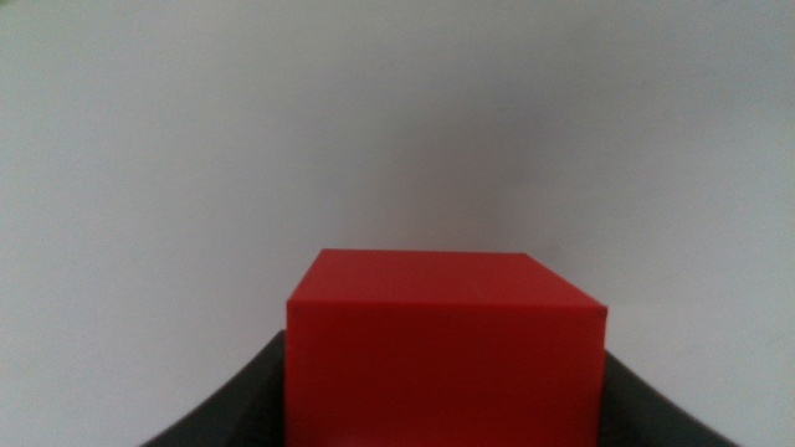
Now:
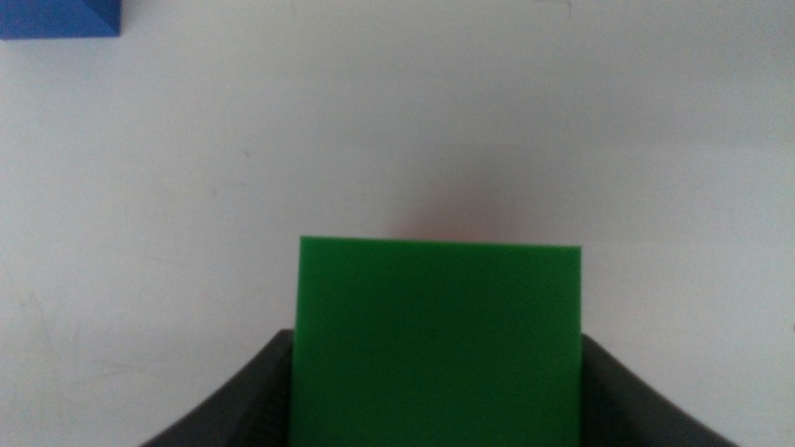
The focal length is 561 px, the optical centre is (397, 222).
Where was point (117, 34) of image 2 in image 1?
out of view
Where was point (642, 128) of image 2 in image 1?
[292, 138]
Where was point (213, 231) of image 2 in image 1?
out of view
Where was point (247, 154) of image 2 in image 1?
out of view
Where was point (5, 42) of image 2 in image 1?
out of view
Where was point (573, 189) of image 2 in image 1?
[204, 222]
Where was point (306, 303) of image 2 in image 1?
moved
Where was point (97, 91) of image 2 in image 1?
out of view
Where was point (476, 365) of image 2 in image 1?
moved
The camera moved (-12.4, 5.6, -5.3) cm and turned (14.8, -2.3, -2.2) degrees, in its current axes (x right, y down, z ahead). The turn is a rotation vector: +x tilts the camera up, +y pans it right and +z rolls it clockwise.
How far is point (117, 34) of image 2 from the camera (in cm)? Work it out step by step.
Match in image 1: out of view, so can't triangulate
Depth ≈ 23.0 cm
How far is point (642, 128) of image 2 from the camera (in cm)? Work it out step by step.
Match in image 1: (292, 138)
Lens distortion: small
With the camera's turn undone = (292, 138) rotated by (-14.8, 2.3, 2.2) degrees = (316, 280)
Disparity in x = 316 − 642 = -326 px
Pixels from centre = 316 − 397 = -81 px
Depth = (focal length × move right − pixels from centre × move ahead) / disparity = (561 × (-12.4) − (-81) × (-5.3)) / (-326) = (-6956.4 − 429.3) / (-326) = -7385.7 / (-326) = 22.7 cm
